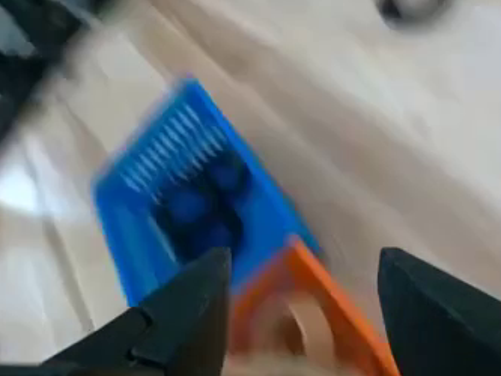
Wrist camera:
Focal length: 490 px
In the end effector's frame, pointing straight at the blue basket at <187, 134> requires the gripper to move down.
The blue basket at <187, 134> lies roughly 0.26 metres from the fingertips.
